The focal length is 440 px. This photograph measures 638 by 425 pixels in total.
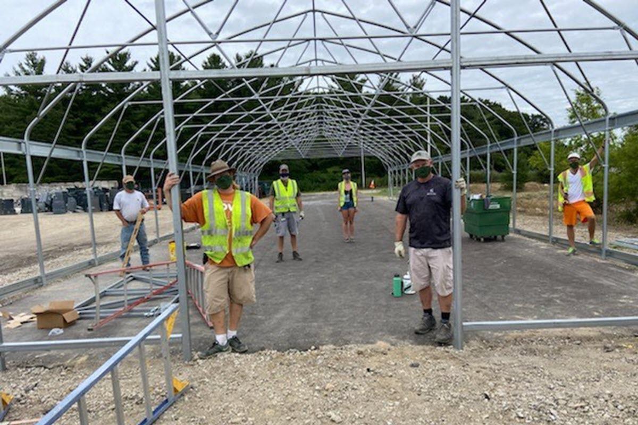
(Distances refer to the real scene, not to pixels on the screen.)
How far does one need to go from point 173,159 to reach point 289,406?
98.6 inches

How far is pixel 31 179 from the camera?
7.60 metres

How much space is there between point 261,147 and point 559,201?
21.8 m

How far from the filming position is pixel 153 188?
12.3 metres

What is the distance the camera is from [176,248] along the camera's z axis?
4434mm

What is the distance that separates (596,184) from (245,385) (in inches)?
615

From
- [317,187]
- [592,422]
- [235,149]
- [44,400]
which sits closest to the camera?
[592,422]

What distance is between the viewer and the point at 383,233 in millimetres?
13336

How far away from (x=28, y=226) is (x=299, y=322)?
21744mm

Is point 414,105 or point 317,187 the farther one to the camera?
point 317,187

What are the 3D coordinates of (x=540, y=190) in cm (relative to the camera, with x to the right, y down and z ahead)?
(1524, -148, 3030)

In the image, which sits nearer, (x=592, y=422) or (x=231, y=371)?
(x=592, y=422)

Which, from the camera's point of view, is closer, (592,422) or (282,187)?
(592,422)

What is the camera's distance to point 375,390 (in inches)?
145

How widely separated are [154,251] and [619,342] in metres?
10.6

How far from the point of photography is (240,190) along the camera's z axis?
4930 mm

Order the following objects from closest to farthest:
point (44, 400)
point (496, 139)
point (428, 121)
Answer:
point (44, 400), point (496, 139), point (428, 121)

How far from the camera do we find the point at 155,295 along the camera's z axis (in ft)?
22.3

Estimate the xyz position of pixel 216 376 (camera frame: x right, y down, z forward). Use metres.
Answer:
(-0.95, 1.51, 4.07)

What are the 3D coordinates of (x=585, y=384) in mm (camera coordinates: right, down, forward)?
(2207, 1428, 3652)

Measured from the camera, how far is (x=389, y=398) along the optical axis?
11.7 feet

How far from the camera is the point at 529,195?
89.1 ft

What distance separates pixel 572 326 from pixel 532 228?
9914 millimetres
